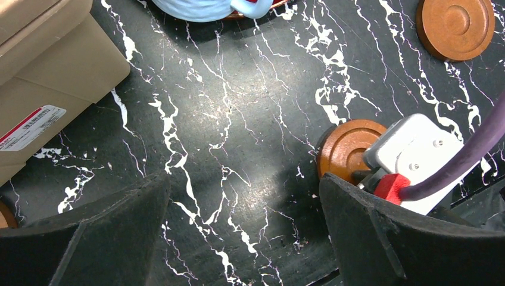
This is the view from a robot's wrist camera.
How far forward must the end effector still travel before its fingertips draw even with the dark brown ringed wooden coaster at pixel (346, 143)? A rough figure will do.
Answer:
Estimated 12 cm.
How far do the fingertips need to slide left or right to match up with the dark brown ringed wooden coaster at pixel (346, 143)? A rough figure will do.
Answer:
Approximately 12 cm right.
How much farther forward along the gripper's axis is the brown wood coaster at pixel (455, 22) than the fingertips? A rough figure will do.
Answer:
26 cm more.
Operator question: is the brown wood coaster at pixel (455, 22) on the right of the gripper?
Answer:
yes
